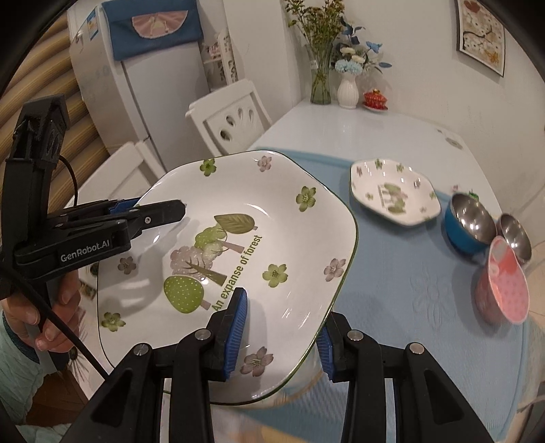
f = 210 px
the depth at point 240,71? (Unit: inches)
26.1

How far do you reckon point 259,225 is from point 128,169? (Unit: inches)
15.2

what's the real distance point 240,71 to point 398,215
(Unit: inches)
32.9

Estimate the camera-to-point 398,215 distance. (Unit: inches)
12.9

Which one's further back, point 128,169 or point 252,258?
point 128,169

